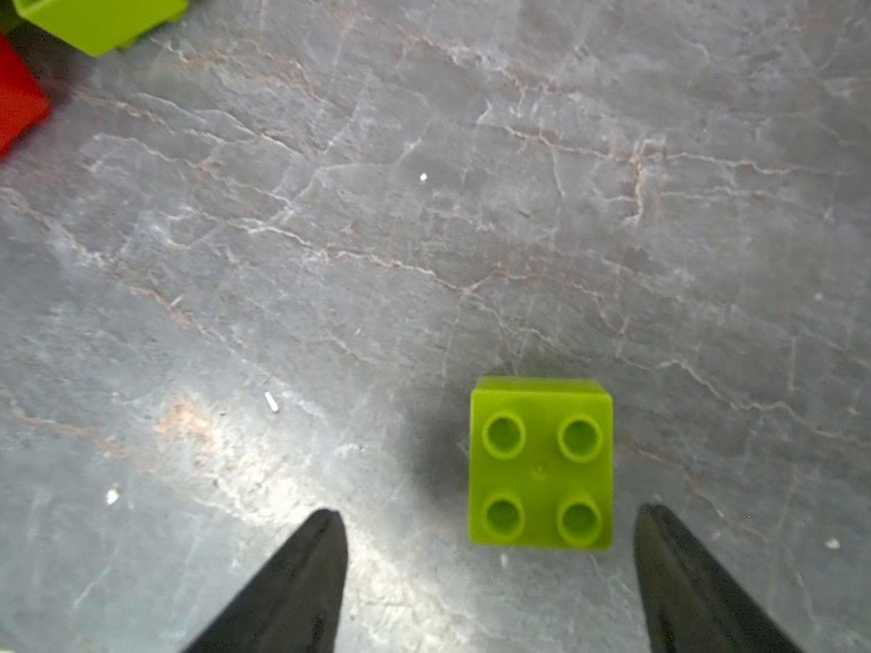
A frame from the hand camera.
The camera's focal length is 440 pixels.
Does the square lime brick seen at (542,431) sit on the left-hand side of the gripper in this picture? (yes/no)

no

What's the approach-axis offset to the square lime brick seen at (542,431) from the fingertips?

Looks like 0.4 in.

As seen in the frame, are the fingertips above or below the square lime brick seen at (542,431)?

In the frame, the fingertips are below the square lime brick seen at (542,431).

